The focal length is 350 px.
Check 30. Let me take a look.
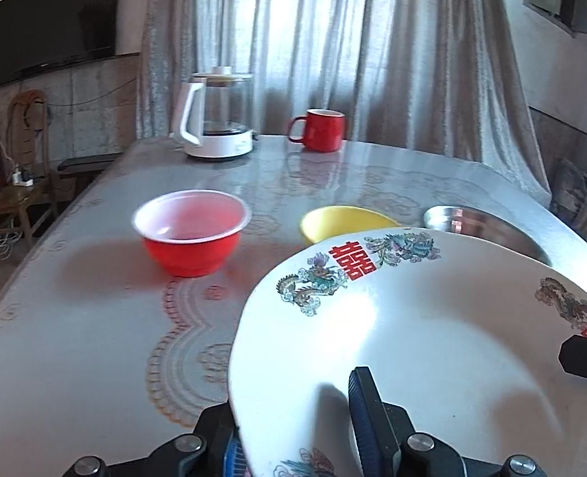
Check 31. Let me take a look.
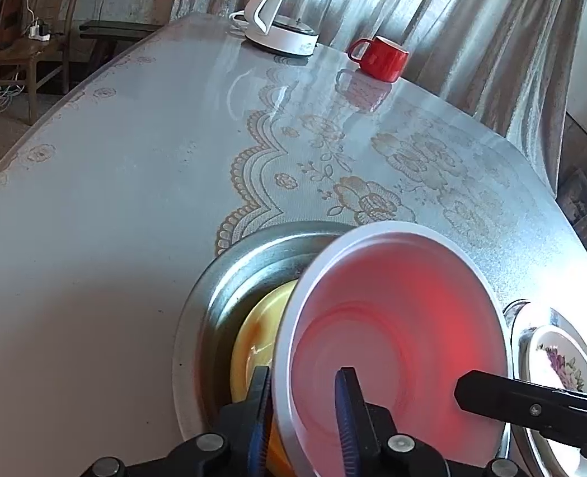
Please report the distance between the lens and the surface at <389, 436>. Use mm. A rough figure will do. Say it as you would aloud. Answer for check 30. seventy-three millimetres
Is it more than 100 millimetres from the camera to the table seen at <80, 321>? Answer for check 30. yes
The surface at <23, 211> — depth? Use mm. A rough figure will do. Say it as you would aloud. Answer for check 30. one thousand four hundred seventy-six millimetres
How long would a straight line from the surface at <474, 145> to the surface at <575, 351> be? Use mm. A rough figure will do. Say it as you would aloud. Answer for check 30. one thousand eight hundred thirty-seven millimetres
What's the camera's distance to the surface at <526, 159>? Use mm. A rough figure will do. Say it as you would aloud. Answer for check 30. one thousand seven hundred fifty-two millimetres
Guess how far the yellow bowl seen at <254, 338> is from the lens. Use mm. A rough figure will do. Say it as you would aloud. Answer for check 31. one hundred forty millimetres
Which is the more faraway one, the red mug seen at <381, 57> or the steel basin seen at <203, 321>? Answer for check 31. the red mug
